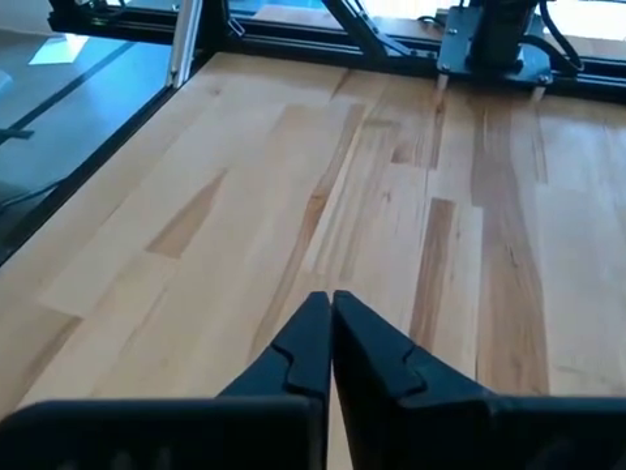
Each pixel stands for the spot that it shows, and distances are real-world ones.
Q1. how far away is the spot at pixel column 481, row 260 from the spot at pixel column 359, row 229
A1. 0.10 metres

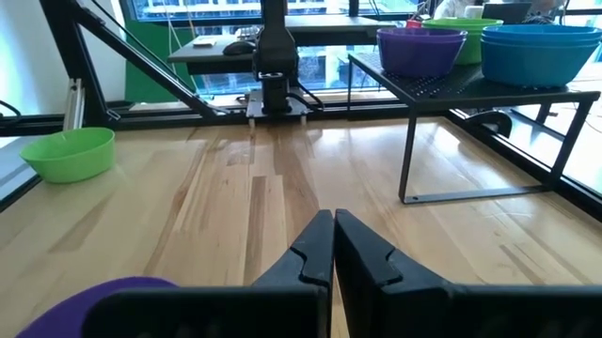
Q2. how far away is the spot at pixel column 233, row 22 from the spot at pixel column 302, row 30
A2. 2.62 metres

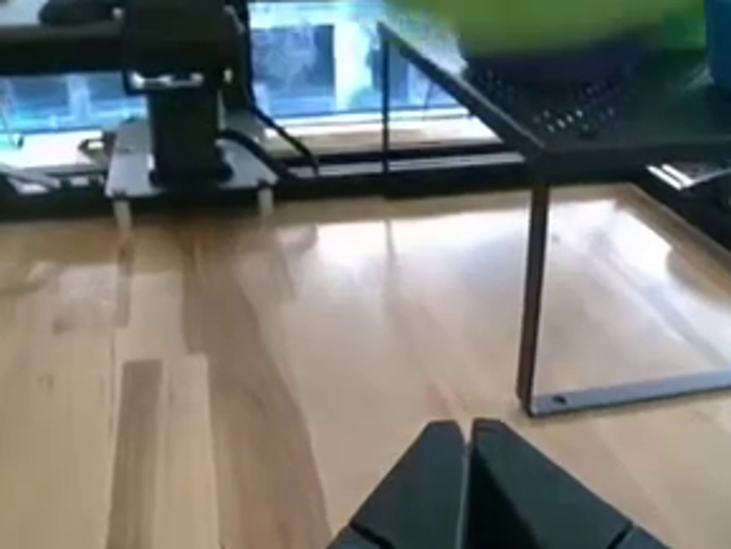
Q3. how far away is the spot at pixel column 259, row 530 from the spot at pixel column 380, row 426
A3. 0.09 metres

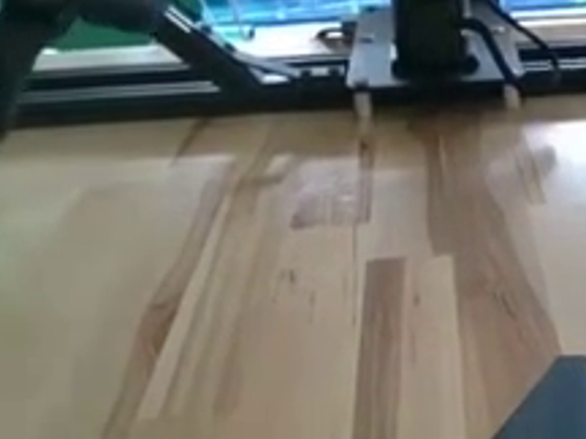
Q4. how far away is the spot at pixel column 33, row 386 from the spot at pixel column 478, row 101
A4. 0.37 metres

